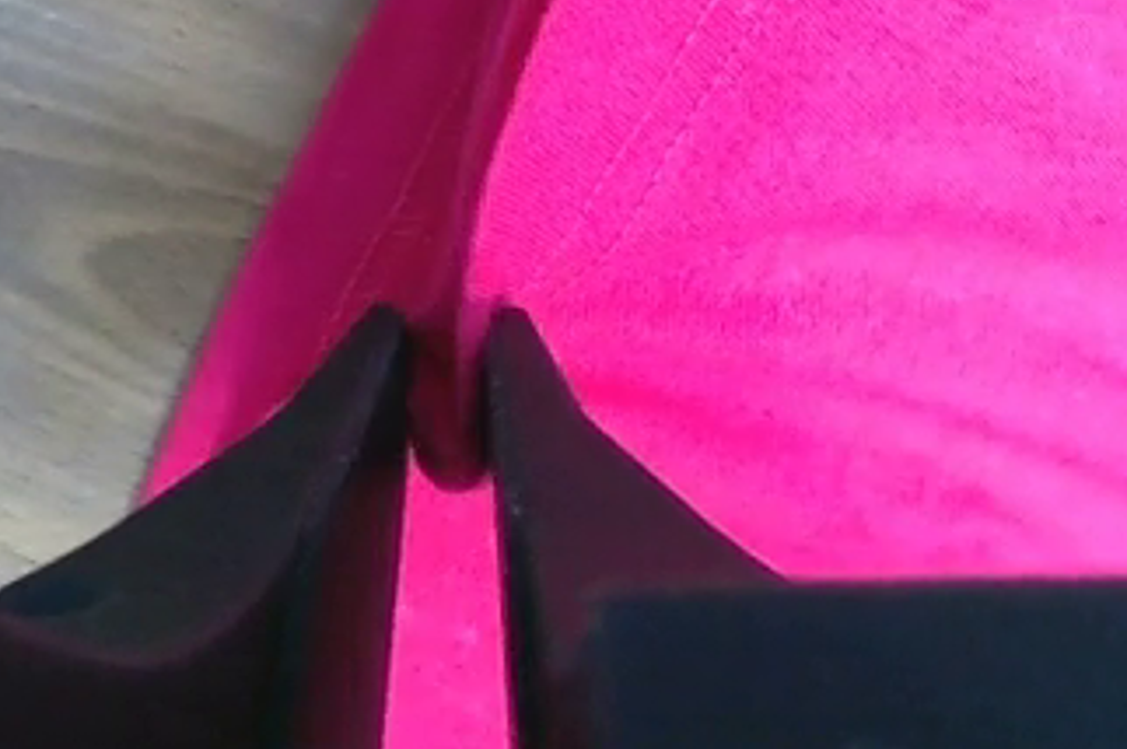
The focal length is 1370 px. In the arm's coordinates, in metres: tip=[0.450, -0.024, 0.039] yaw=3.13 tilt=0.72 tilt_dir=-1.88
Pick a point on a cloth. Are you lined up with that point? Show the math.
Cloth: at (936, 180)
Going straight down, the gripper lands at: (446, 323)
Offset right in the image ≈ 0.067 m
Offset up in the image ≈ 0.009 m
Image right, in the arm's axes = (cos(yaw), sin(yaw)) = (cos(3.13), sin(3.13)) = (-1.000, 0.012)
Image up, in the arm's axes = (-sin(yaw), cos(yaw)) = (-0.012, -1.000)
Move = offset right × image right + offset up × image up = 0.067 × (-1.000, 0.012) + 0.009 × (-0.012, -1.000) = (-0.067, -0.008) m
Goal = tip + move = (0.450, -0.024) + (-0.067, -0.008) = (0.383, -0.032) m
Length of the move = √((-0.067)² + (-0.008)²) = 0.067 m
Lined up (within 0.02 m)? 0.067 ≥ 0.02, so no
